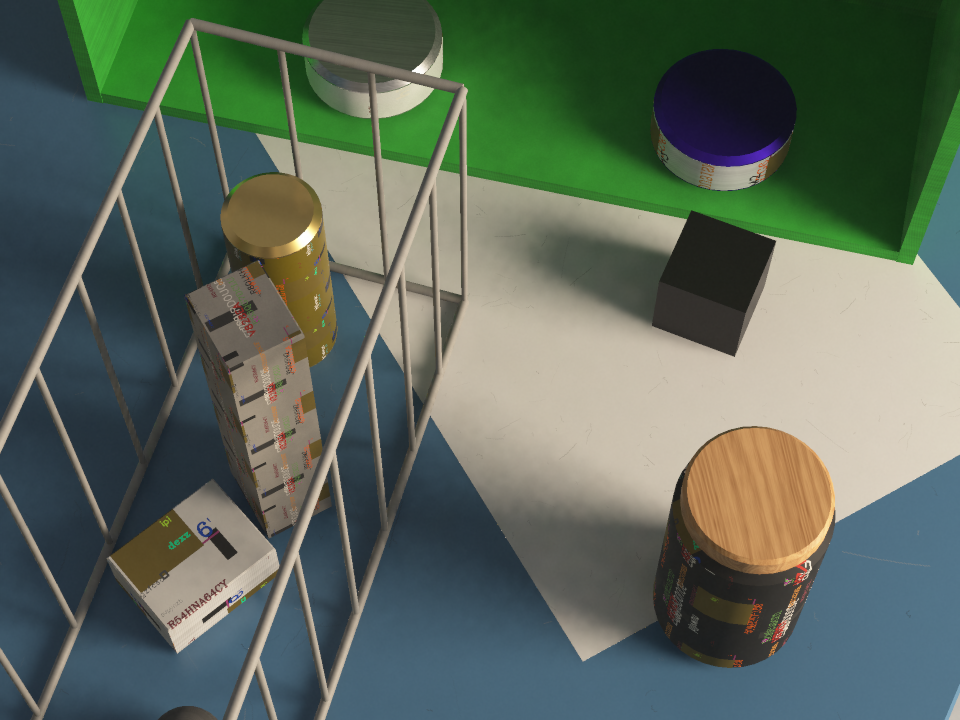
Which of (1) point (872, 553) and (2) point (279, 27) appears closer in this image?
(1) point (872, 553)

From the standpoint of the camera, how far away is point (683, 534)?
0.930m

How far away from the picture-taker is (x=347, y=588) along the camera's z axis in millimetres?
1051

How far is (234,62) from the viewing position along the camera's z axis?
3.950ft

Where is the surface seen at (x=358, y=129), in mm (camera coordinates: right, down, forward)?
(-74, -141, 1180)

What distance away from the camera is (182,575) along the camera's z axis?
3.337 feet

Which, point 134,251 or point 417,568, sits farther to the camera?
point 417,568

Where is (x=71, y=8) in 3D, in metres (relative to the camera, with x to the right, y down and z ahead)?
(-0.236, -0.203, 1.120)

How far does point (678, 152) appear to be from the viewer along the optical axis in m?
1.139

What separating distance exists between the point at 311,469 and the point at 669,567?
19.6 cm

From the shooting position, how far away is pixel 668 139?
1.140 m

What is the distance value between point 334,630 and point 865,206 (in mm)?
405

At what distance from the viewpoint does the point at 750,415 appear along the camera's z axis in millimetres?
1100

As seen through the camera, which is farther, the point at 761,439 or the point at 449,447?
the point at 449,447

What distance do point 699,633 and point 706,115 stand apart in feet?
1.059

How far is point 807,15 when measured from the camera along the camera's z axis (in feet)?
4.010

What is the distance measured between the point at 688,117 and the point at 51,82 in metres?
0.398
